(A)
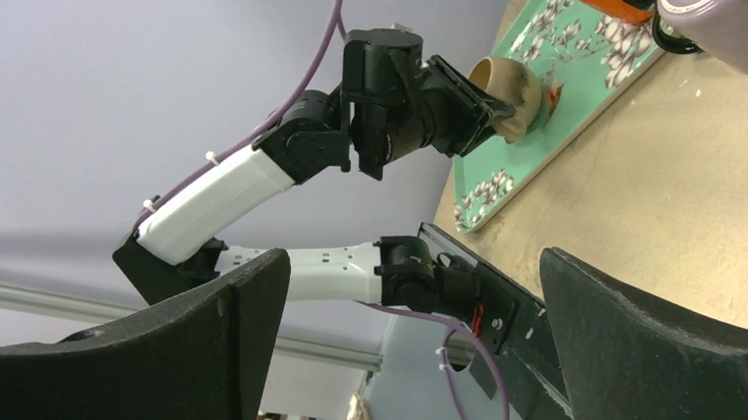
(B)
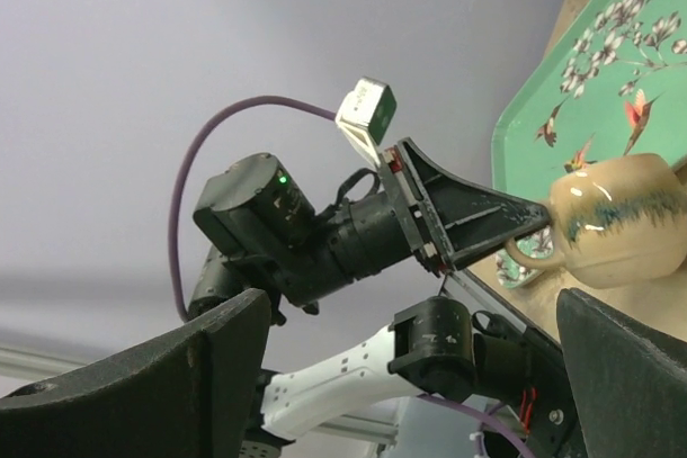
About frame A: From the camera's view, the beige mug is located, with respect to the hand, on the right.
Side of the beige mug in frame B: right.
